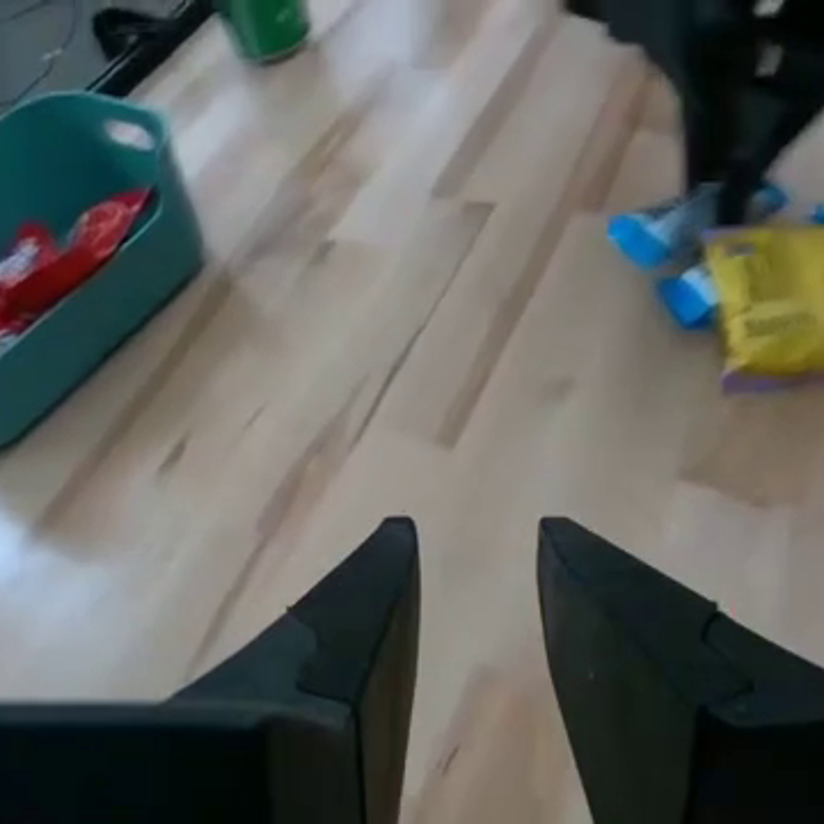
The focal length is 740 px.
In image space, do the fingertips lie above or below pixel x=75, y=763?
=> Above
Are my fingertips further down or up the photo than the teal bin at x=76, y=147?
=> Down
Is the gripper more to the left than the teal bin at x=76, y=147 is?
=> No
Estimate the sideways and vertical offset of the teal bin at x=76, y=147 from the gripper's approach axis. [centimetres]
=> Left by 21.7 cm and up by 5.7 cm
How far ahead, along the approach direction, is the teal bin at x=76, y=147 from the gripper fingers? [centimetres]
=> 38.5 cm
